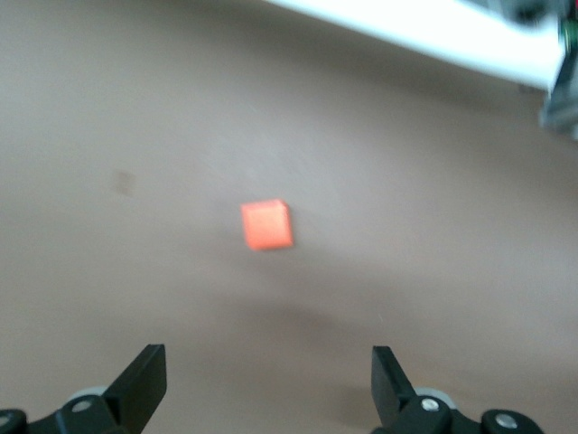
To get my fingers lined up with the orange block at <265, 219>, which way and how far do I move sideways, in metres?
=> Left by 0.02 metres.
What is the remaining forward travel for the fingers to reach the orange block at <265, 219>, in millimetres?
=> ~243 millimetres.
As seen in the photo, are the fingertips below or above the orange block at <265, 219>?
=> Below.
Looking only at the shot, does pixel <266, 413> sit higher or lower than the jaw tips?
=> Lower.
